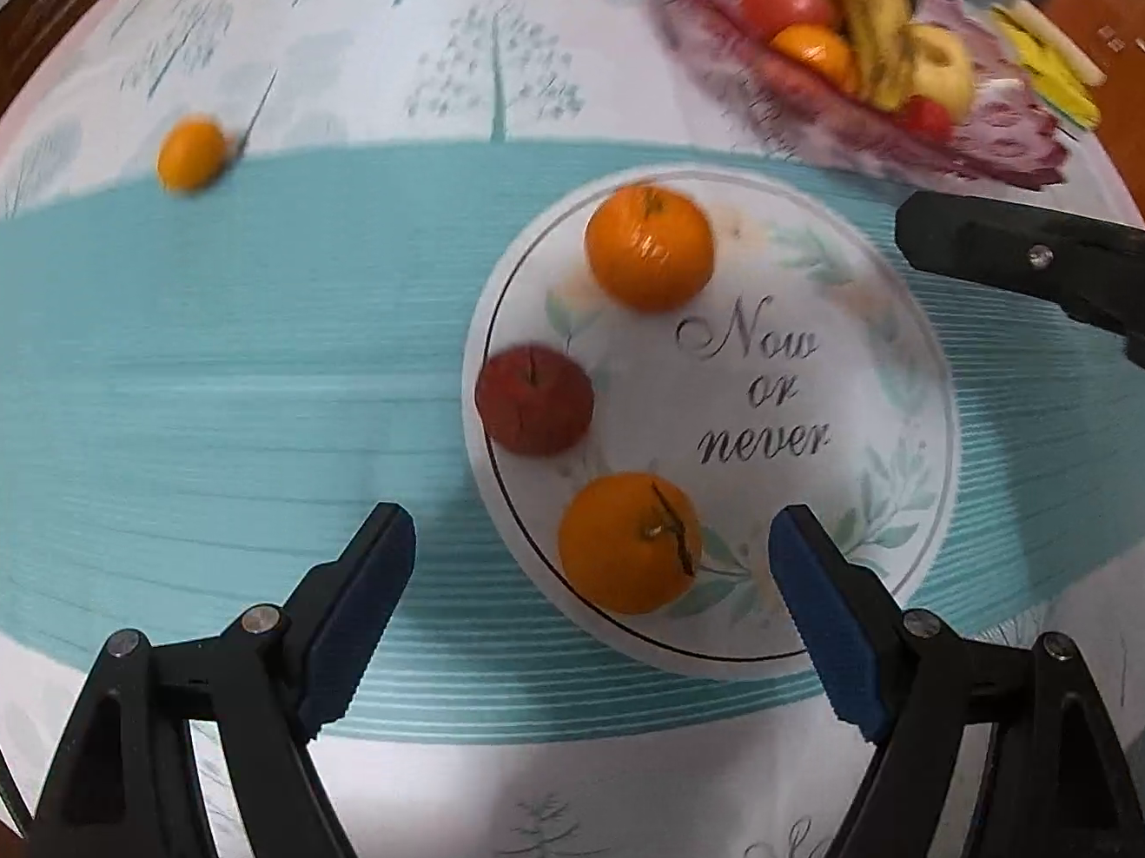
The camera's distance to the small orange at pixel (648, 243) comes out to 16.2 centimeters.
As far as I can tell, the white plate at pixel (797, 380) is 18.9 centimeters from the camera.
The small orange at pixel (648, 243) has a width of 4.3 centimeters.
